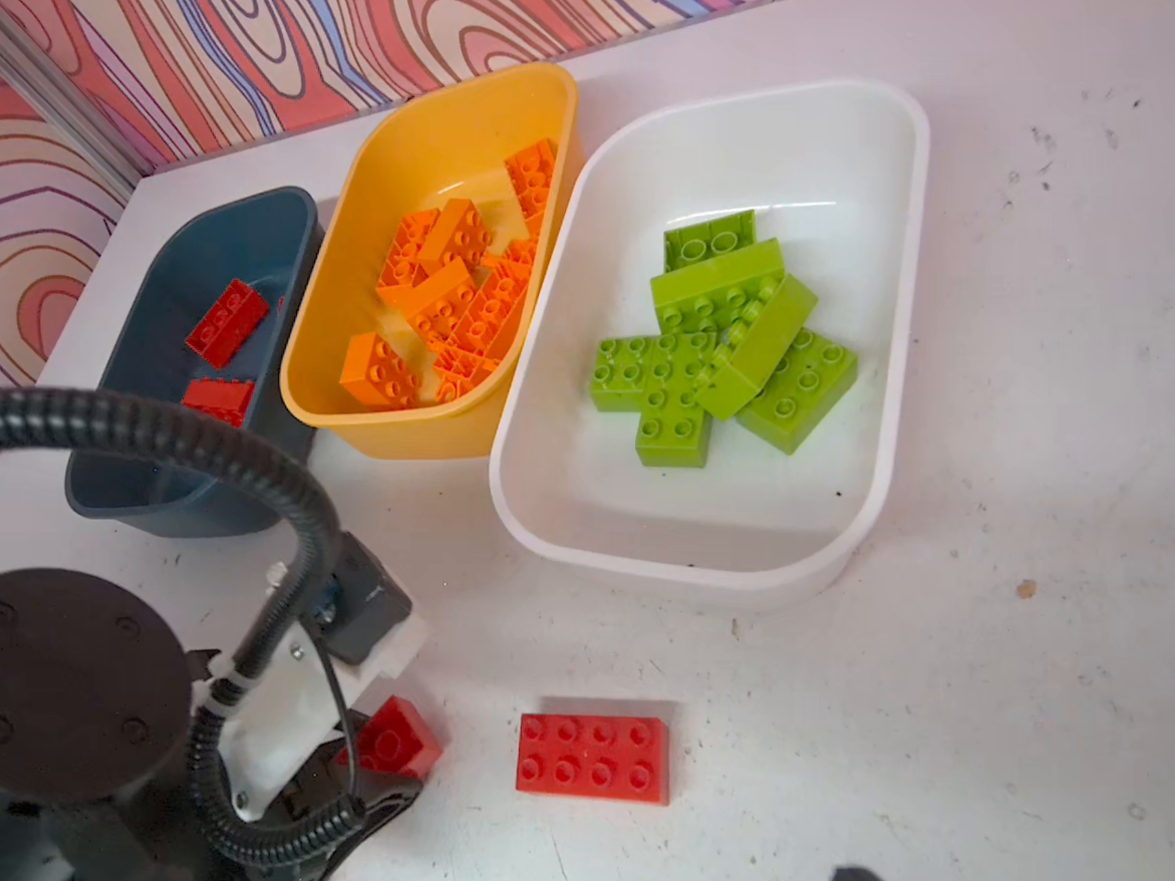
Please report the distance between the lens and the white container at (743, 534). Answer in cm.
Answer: That's 31.7 centimeters.
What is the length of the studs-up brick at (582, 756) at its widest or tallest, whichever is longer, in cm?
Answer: Around 6.4 centimeters, longest side.
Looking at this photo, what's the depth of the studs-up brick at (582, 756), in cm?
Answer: It's 29.1 centimeters away.
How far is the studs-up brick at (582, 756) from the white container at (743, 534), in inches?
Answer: My estimate is 4.8 inches.
